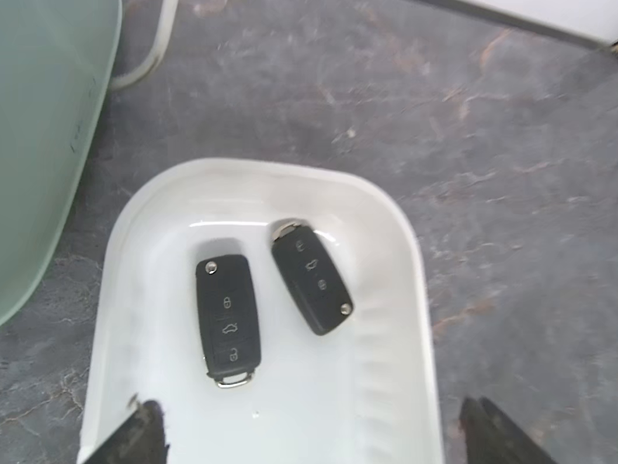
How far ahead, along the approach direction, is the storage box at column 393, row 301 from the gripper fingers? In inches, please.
The storage box at column 393, row 301 is 5.0 in ahead.

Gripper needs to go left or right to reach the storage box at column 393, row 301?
Right, that's it.

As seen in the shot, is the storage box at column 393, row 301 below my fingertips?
No.

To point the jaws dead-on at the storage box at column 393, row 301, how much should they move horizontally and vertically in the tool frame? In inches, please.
Shift 2.0 in to the right and 3.0 in down.

